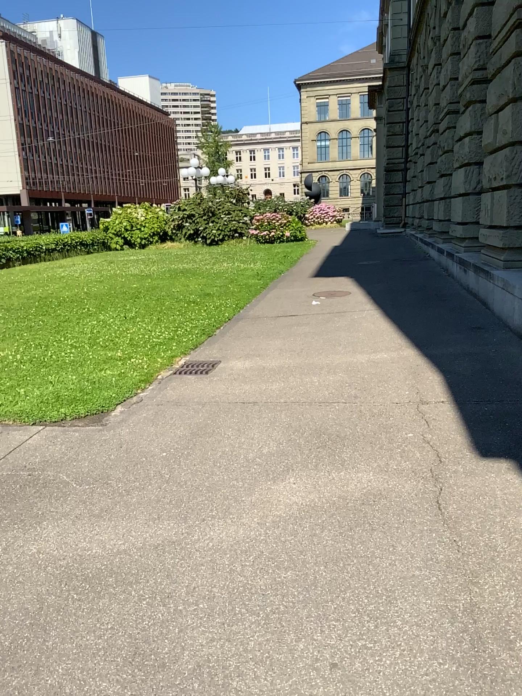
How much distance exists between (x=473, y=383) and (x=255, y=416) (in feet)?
5.84

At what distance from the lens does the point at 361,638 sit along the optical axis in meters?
2.01

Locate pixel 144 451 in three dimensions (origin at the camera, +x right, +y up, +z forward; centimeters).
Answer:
(-76, -72, 378)

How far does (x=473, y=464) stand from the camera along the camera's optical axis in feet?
10.6

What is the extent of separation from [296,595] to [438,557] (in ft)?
2.09

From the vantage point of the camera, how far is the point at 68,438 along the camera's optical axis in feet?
13.5

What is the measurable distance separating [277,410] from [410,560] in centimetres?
201

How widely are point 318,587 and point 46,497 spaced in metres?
1.69

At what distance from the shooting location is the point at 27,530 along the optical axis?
113 inches

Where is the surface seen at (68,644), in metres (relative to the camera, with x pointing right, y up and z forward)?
(-0.69, -1.10, 2.09)

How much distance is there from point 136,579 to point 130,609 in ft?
0.61

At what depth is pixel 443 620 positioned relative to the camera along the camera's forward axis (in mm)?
2074

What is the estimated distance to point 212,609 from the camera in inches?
87.2

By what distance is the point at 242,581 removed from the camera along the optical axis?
2365 mm

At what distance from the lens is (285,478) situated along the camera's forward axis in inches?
129

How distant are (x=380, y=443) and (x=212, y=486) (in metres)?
1.13

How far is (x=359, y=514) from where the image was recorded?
2.83 meters

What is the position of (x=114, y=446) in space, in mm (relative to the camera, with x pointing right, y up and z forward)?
(-980, -710, 3891)
